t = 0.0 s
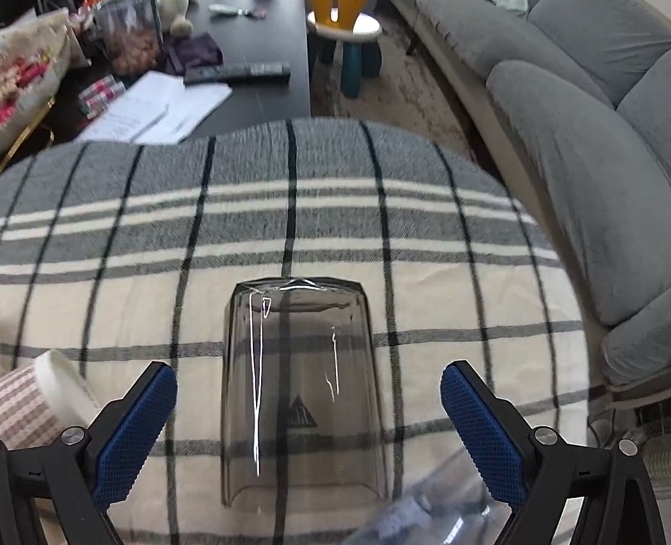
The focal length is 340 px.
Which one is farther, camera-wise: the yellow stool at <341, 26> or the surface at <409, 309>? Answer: The yellow stool at <341, 26>.
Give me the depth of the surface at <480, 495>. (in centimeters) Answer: 15.1 cm.
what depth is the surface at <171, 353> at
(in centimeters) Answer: 16.4 cm.
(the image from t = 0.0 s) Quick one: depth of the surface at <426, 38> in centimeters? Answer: 109.9 cm.
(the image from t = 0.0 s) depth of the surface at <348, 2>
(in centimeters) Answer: 77.4 cm.
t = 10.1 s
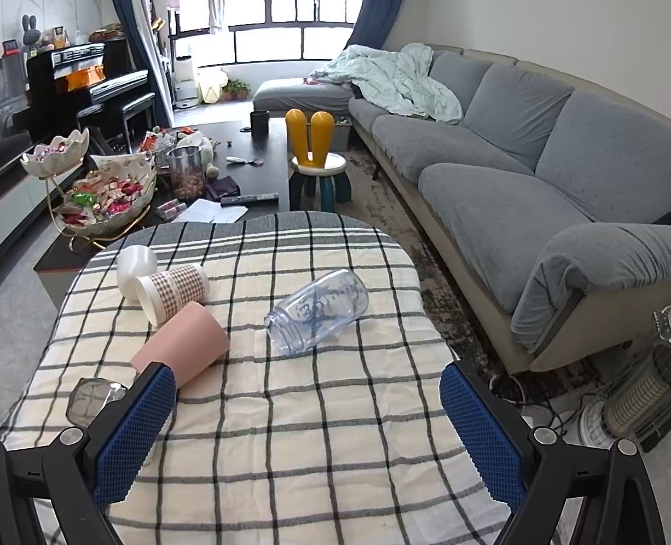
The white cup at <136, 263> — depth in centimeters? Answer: 43.2 cm.
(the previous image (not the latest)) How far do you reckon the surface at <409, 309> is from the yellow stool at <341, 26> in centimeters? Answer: 104.1 cm.
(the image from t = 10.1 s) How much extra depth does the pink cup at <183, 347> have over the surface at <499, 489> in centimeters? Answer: 26.9 cm.
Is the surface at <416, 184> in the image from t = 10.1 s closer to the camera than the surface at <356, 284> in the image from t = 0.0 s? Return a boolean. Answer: False
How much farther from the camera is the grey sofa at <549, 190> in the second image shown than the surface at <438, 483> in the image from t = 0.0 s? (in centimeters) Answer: 96.4 cm.
